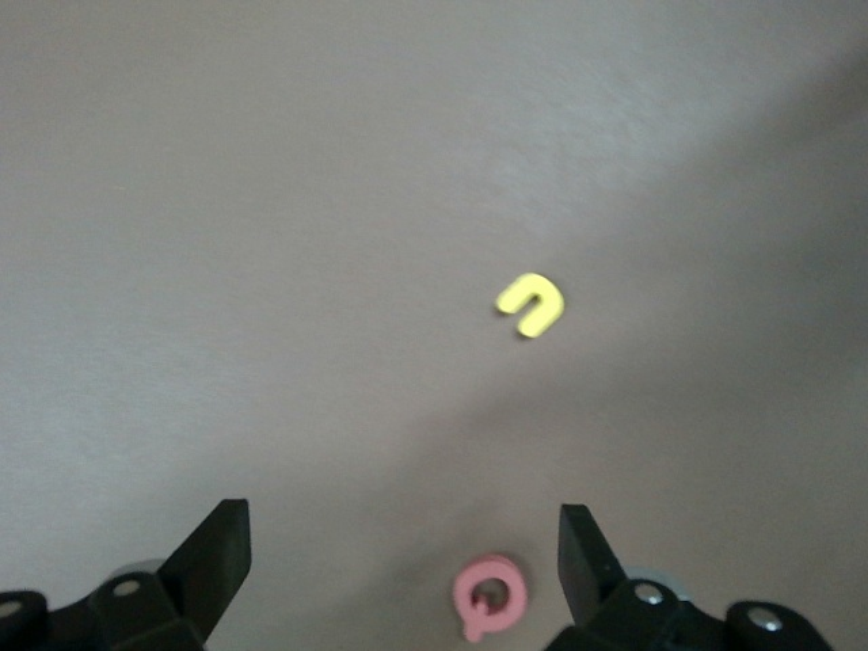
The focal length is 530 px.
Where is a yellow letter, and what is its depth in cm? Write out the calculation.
Location: (548, 299)
Opposite edges: (513, 283), (551, 325)
Apparent size = sqrt((551 - 513)^2 + (325 - 283)^2) = 57 px
Physical size ≈ 2.5 cm
Distance = focal length * physical size / apparent size = 530 * 2.5 / 57 = 23.2 cm
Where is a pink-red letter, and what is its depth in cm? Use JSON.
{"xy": [487, 597], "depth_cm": 24.1}
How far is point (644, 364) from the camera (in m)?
0.241
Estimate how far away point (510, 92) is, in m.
0.238
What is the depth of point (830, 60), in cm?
24.0
